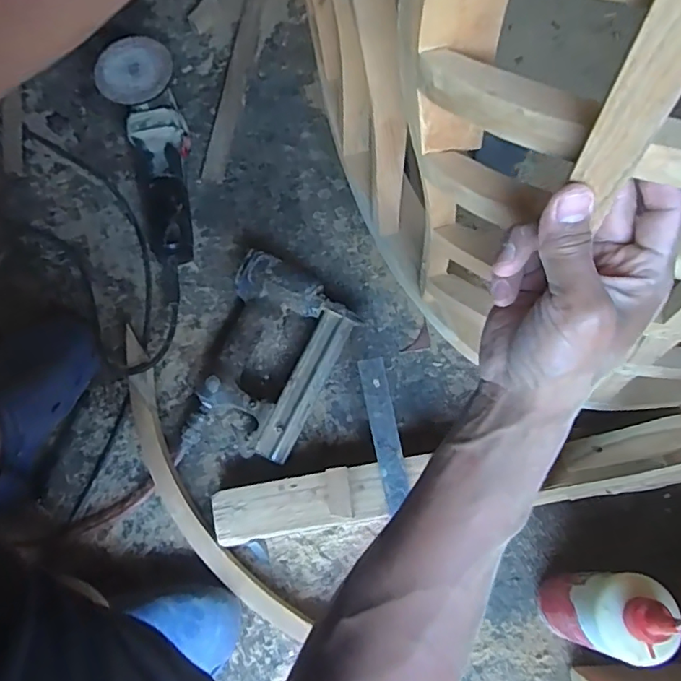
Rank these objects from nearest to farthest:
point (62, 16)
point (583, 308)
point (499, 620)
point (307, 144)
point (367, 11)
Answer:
point (62, 16) → point (583, 308) → point (367, 11) → point (499, 620) → point (307, 144)

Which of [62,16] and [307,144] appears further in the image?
[307,144]

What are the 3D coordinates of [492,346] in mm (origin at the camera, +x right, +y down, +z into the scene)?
(87, 4, 310)

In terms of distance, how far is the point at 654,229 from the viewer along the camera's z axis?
0.274 meters

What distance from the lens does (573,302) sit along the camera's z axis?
0.252 meters

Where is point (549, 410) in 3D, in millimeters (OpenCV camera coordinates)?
(108, 36, 279)

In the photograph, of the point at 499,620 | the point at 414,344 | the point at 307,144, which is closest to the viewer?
the point at 499,620

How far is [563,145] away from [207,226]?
1.893ft

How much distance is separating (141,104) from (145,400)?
15.32 inches

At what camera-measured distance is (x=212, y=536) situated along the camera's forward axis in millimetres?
604

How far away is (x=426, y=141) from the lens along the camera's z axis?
338 mm

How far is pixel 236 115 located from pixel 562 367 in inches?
27.59

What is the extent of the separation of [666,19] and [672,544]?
0.599 m

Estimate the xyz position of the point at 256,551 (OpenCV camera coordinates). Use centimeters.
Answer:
(-9.5, 24.0, 61.7)

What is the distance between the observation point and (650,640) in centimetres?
38.8

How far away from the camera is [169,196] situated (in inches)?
27.80

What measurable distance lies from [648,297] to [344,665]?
0.834 feet

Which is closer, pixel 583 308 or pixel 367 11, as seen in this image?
pixel 583 308

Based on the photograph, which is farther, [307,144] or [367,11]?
[307,144]

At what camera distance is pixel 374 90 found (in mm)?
392

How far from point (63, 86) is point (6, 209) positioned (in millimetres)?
209

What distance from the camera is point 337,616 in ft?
1.066

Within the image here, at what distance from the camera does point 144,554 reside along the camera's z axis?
0.626 m
